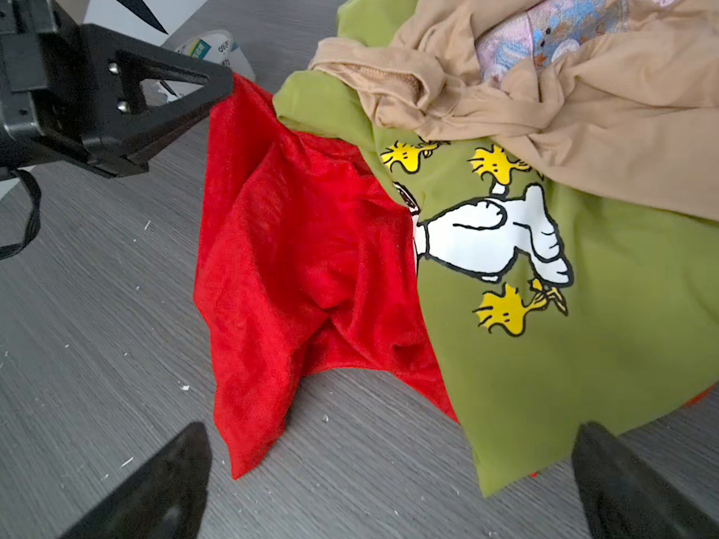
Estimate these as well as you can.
Horizontal centring requires the beige garment located at 697,147 to move toward the left.
Measured along the camera's axes, the move that sends the beige garment located at 697,147 to where the olive-green cartoon shirt located at 609,328 is comes to 76 mm left, 97 mm down and 36 mm back.
